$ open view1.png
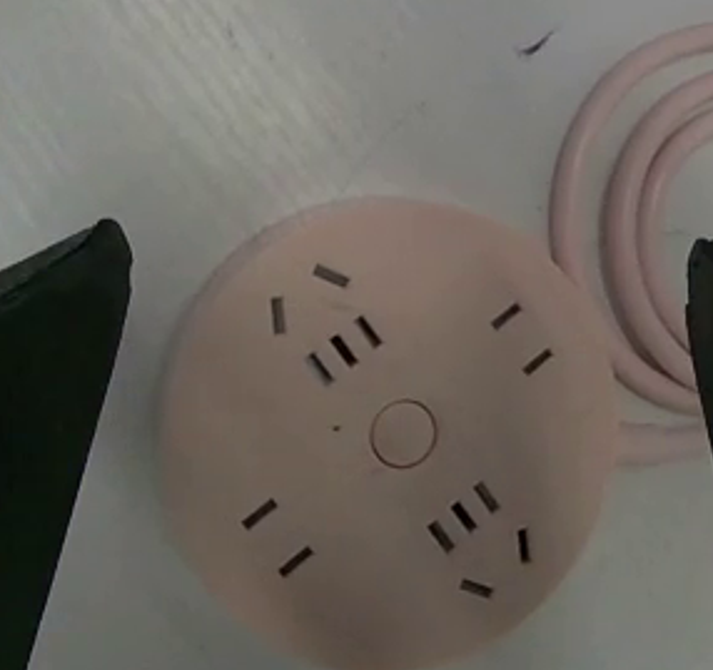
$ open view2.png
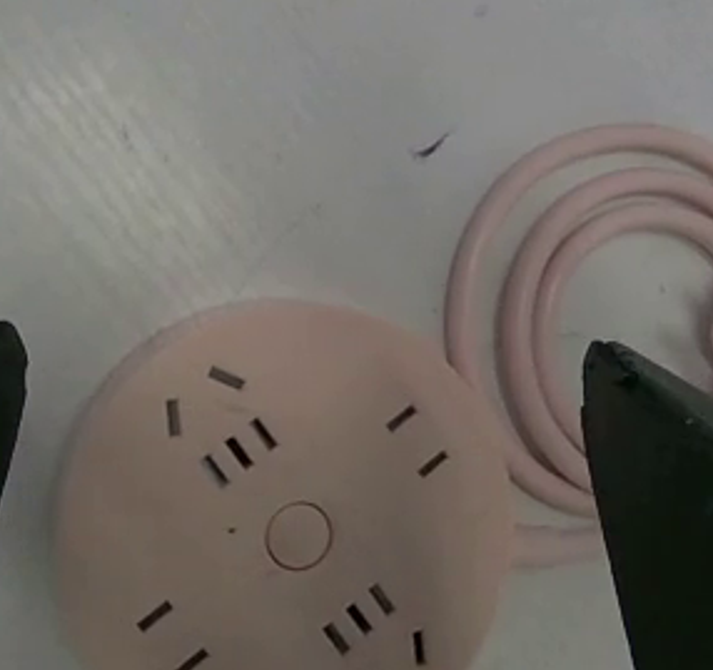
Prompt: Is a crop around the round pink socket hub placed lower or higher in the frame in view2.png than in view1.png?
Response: lower

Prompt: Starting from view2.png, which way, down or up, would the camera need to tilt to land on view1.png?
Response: down

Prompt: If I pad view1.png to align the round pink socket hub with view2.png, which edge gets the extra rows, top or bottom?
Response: top

